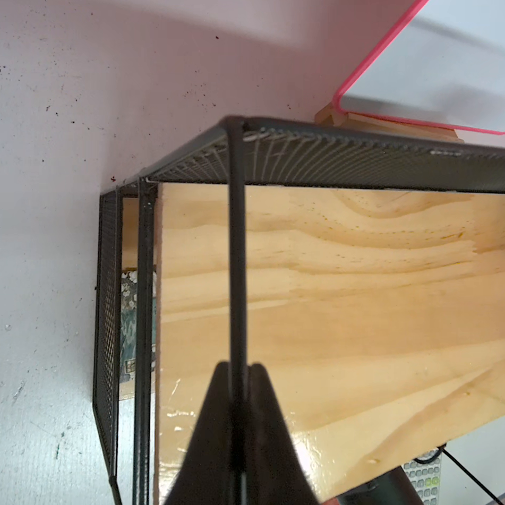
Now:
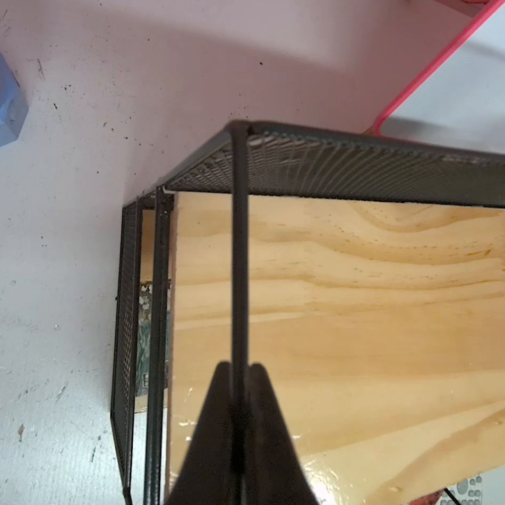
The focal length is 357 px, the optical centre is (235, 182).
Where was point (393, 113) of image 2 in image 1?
[351, 88]
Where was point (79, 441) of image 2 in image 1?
[41, 440]
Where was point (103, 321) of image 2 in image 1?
[59, 317]
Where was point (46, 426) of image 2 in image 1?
[3, 429]
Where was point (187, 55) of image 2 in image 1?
[136, 30]
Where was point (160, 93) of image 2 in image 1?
[108, 72]
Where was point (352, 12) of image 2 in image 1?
out of view
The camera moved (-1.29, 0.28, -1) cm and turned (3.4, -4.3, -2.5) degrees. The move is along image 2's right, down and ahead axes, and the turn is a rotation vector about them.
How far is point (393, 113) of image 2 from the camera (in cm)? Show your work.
Match in image 1: (351, 88)
Lens distortion: small, but non-square pixels can throw off triangulation
Depth by eye: about 33.9 cm
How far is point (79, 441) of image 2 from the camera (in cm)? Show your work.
Match in image 1: (41, 440)
Lens distortion: small, but non-square pixels can throw off triangulation
Depth by eye: about 27.3 cm
